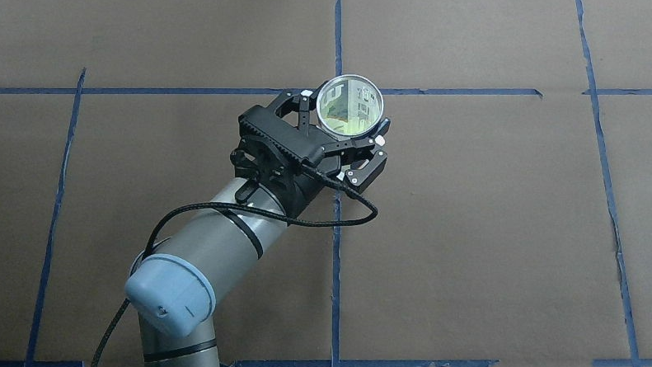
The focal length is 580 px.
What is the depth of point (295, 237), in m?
0.816
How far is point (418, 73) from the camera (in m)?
0.906
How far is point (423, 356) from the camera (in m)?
0.761
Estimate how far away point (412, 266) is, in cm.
79.9
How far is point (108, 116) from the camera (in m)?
0.879
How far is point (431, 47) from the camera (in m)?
0.928
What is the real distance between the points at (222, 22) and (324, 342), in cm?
52.7
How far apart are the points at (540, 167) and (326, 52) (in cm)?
37.7
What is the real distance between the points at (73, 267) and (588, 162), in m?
0.755
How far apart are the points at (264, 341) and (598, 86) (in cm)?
62.9
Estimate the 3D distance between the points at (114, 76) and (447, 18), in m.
0.540
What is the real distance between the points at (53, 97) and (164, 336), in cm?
49.2
